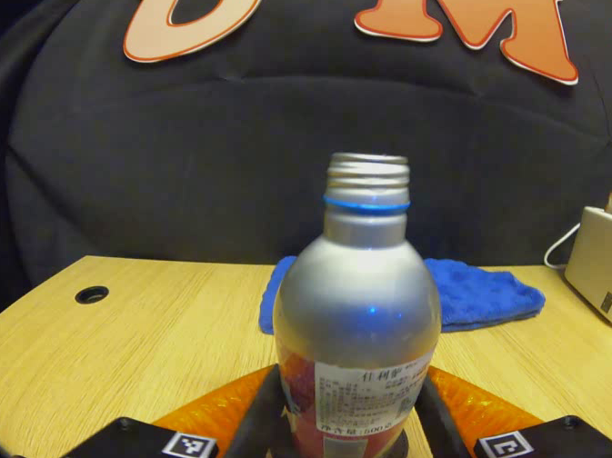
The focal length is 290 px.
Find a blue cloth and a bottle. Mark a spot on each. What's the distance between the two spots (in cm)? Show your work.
Blue cloth: pixel (486, 299), depth ≈ 29.9 cm
Bottle: pixel (356, 301), depth ≈ 7.7 cm
Gap across the image ≈ 16.7 cm
Depth gap = 29.9 - 7.7 = 22.2 cm
Distance = sqrt(gap across the image^2 + depth gap^2) = sqrt(16.7^2 + 22.2^2) = 27.8 cm
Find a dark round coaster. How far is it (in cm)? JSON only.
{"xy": [284, 449], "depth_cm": 13.2}
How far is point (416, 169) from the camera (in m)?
0.358
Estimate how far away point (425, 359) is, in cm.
8.7
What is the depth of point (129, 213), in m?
0.366
